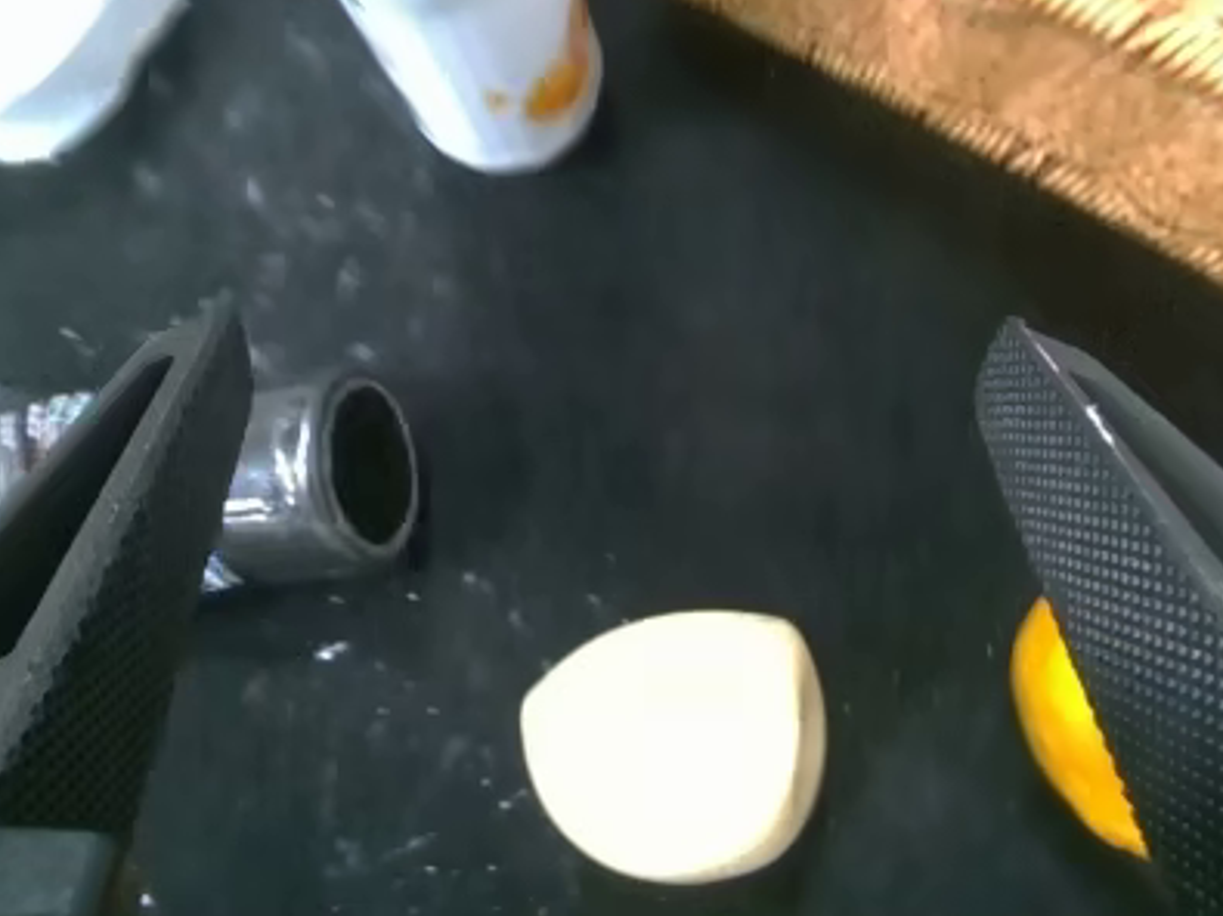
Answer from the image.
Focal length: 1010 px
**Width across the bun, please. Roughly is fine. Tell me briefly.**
It measures about 6 cm.

